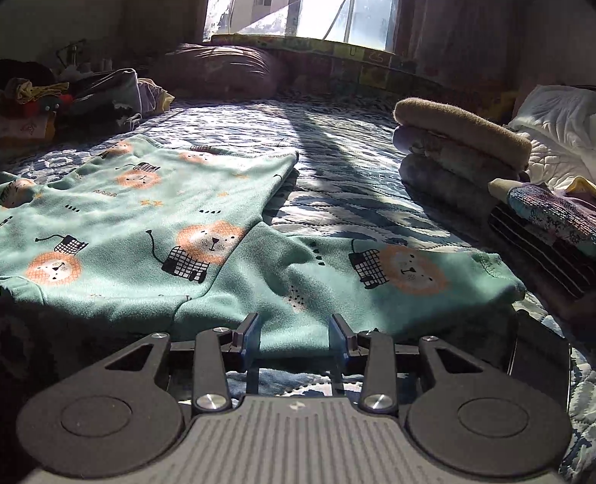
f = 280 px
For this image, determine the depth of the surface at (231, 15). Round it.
I'd say 1.4 m.

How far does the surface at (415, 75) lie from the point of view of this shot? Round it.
1.4 m or so.

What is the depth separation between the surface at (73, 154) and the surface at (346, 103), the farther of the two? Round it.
Around 1.1 m, I think.

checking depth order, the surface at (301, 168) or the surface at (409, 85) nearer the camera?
The surface at (301, 168) is closer.

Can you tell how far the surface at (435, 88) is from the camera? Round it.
The camera is 1.5 m from the surface at (435, 88).

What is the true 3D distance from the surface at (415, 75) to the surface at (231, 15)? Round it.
About 1.3 m apart.

